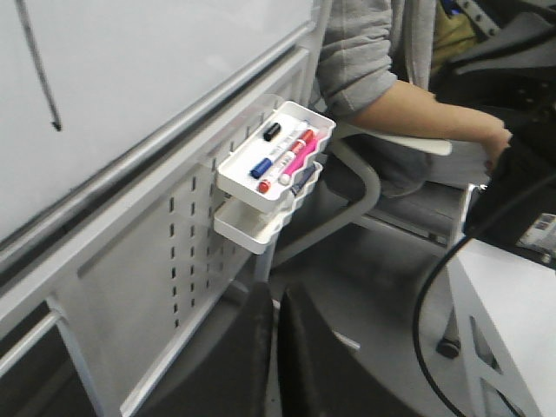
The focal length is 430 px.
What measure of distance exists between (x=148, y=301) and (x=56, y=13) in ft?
1.18

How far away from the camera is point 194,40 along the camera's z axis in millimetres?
348

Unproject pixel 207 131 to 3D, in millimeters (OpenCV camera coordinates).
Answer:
(-74, -62, 443)

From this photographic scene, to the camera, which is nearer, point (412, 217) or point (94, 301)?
point (94, 301)

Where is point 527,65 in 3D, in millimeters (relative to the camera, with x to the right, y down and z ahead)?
(137, -69, 237)

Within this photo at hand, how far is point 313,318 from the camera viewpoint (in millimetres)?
92

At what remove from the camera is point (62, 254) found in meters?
0.31

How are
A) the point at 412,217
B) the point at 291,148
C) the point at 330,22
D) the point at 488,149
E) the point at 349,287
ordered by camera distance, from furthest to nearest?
the point at 349,287, the point at 412,217, the point at 488,149, the point at 330,22, the point at 291,148

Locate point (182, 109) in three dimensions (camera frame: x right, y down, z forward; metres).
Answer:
(-0.085, -0.072, 0.378)

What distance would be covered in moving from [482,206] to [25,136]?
1.095 ft

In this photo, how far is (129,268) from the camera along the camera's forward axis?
0.42 meters

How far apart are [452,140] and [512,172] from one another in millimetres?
503

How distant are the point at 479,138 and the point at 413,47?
18.4cm

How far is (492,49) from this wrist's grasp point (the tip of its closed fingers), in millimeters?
204

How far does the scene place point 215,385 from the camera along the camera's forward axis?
68 mm

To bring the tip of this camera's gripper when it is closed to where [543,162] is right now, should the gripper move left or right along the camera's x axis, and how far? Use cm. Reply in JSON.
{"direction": "right", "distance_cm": 17.9}

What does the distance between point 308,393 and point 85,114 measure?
0.838ft

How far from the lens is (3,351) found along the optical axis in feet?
1.00

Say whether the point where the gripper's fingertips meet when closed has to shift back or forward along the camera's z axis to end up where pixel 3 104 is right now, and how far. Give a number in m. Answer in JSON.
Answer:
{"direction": "forward", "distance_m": 0.102}

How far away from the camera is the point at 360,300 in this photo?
125.7 cm

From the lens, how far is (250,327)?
87mm

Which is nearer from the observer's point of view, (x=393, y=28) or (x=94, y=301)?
(x=94, y=301)

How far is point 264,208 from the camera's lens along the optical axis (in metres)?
0.52

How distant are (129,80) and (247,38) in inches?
6.93

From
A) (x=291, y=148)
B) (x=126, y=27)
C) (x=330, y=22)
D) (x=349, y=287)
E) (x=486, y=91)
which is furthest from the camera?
(x=349, y=287)

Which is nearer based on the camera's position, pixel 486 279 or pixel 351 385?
pixel 351 385

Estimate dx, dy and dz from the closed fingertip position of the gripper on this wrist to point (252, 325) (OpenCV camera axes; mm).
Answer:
(-5, -6, -29)
